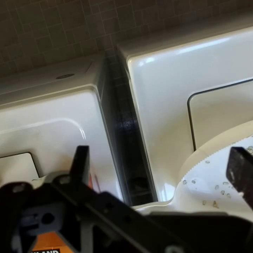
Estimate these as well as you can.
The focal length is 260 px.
In this image, the depth of the white dustpan near (198, 172) is roughly 0.495 m.
The scene depth at the spot at pixel (101, 23) is 1.278 m.
Measured in 3D, the distance from the white dustpan near (198, 172) to the spot at pixel (40, 231) is 0.421 m.
When the spot at pixel (40, 231) and the spot at pixel (21, 209) are compared by distance to the camera, the closer is the spot at pixel (21, 209).
The vector from the spot at pixel (110, 15) to the spot at pixel (101, 23) has a length of 0.057 m.
